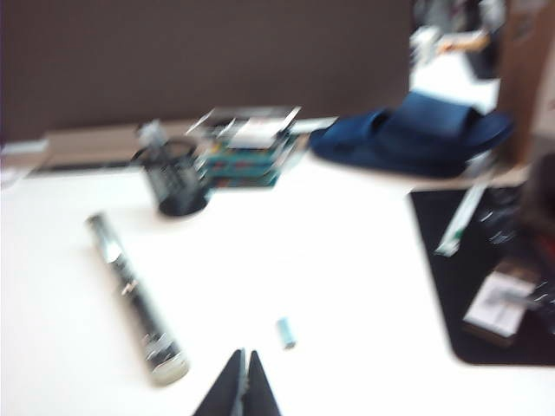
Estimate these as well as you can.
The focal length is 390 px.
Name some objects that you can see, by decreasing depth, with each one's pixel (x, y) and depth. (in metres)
1. black mesh pen holder: [178, 187], 0.582 m
2. blue slipper: [427, 135], 0.561 m
3. cardboard box: [526, 70], 0.532 m
4. black mat: [458, 278], 0.416 m
5. small light blue object: [289, 341], 0.381 m
6. cylindrical tube: [167, 363], 0.369 m

